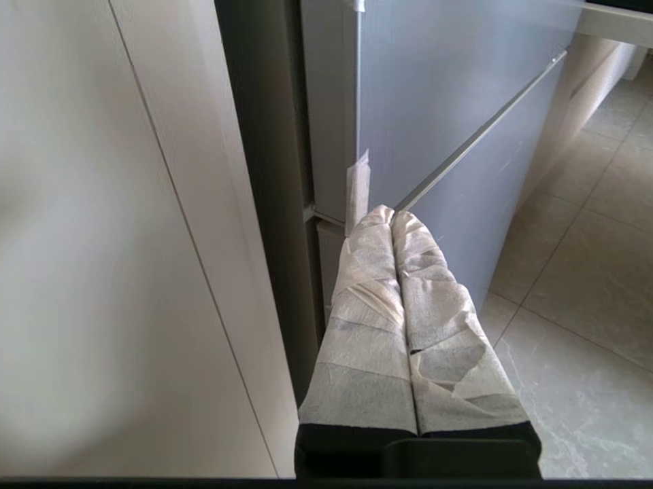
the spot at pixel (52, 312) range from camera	10.9 in
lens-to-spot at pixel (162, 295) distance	13.5 in
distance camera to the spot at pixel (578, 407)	43.5 in
